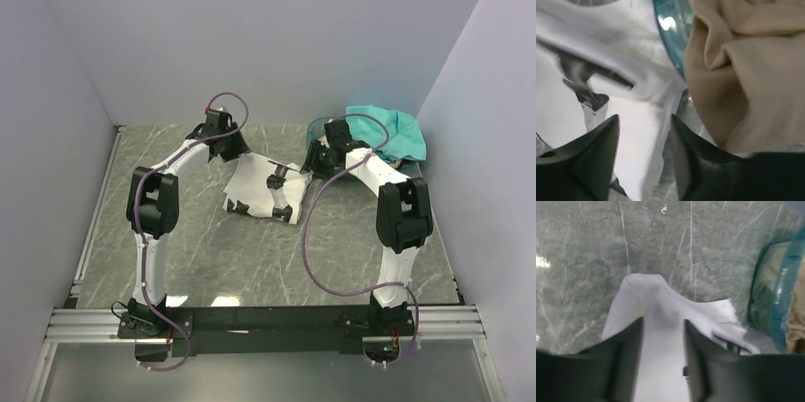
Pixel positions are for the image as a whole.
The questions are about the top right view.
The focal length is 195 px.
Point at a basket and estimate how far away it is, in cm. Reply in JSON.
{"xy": [664, 13], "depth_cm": 10.6}
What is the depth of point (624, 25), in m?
0.214
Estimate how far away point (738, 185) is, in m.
0.041
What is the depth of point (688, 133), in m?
0.103
